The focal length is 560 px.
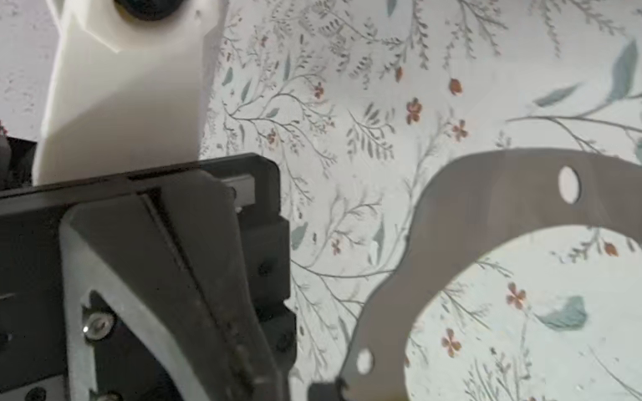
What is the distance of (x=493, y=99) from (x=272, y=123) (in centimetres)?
27.9

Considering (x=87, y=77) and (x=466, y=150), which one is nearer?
(x=87, y=77)

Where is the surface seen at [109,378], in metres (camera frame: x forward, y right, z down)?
(0.146, -0.053, 0.040)

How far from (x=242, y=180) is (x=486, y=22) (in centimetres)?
20.8

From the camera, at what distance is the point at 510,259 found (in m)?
0.309

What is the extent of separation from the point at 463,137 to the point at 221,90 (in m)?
0.408

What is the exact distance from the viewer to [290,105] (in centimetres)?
52.4

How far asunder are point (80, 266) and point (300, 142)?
14.83 inches

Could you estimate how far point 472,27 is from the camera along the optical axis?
0.333m

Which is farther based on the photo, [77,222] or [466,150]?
[466,150]

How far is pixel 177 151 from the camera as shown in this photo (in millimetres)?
168

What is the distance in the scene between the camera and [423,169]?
0.366m

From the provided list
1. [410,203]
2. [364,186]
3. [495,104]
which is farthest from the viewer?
[364,186]

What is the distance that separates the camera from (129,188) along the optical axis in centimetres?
15.1

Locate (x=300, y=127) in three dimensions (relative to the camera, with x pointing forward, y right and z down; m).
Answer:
(0.506, -0.019, -0.065)

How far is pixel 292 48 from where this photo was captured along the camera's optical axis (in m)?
0.527

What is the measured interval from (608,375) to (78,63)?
247 mm

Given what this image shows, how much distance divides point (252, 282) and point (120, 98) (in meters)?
0.075

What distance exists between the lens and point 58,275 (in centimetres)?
15.0

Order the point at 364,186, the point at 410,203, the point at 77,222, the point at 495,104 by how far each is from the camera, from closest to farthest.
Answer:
the point at 77,222, the point at 495,104, the point at 410,203, the point at 364,186

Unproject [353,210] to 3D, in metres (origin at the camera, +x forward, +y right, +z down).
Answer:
(0.430, 0.023, 0.004)

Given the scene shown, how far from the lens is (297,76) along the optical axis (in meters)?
0.519
